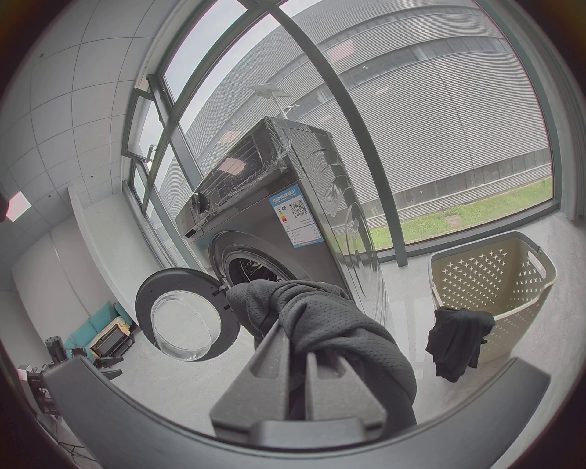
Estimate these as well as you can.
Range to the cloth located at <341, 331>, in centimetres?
About 6.5 cm from the camera.

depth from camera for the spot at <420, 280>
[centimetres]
69.9 cm.

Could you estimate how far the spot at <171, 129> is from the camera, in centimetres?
The camera is 123.9 cm from the spot at <171, 129>.

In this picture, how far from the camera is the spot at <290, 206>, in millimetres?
It's 274 mm away.

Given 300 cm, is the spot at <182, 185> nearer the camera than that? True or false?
true

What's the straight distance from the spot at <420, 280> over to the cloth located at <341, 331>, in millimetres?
Looks like 940 mm.

